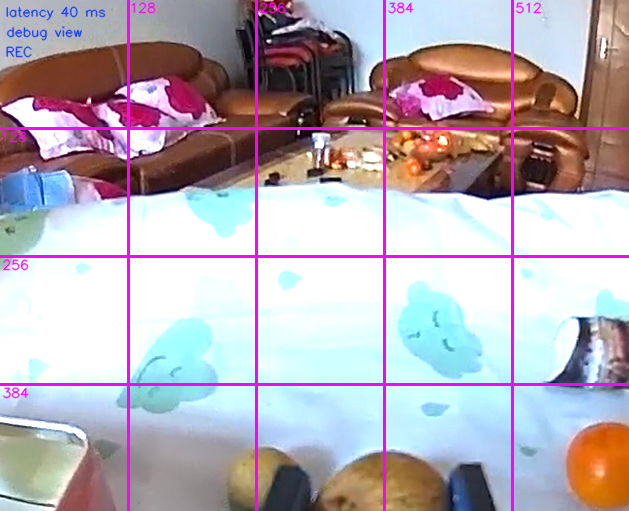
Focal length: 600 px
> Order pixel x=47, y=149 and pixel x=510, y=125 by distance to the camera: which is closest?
pixel x=47, y=149
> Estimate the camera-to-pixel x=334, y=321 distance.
approx. 0.323 m
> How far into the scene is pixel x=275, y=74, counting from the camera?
approx. 3.942 m
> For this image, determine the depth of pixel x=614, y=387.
approx. 0.263 m
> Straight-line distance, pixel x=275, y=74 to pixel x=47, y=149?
approx. 2.157 m
